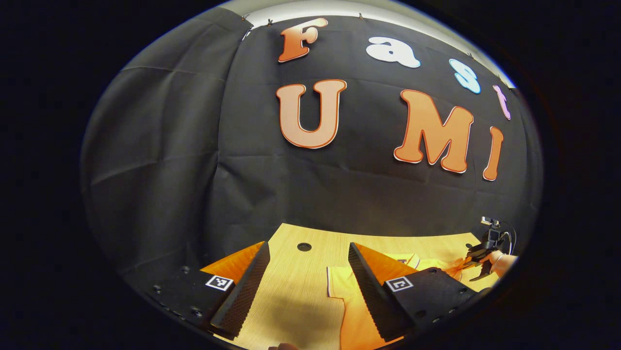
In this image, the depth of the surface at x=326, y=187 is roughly 63 centimeters.
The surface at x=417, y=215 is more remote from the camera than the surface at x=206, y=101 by 11 centimeters.
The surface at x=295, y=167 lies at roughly 64 centimeters from the camera.
